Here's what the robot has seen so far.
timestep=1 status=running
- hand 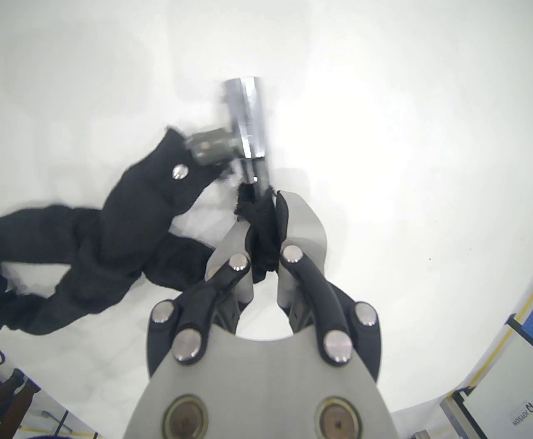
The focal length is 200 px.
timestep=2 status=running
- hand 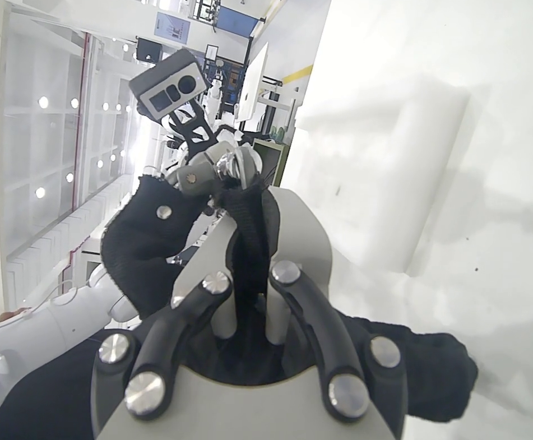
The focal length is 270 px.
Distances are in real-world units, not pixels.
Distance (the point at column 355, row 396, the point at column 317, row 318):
0.8 inches
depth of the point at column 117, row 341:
2.9 inches
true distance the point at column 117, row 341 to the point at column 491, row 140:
9.9 inches
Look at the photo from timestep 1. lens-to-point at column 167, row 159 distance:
3.6 inches
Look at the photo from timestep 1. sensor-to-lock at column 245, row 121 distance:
3.5 inches
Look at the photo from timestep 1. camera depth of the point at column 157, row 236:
4.2 inches
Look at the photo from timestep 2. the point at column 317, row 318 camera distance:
2.9 inches
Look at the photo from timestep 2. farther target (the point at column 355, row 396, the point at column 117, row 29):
the point at column 117, row 29
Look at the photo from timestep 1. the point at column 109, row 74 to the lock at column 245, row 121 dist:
2.8 inches
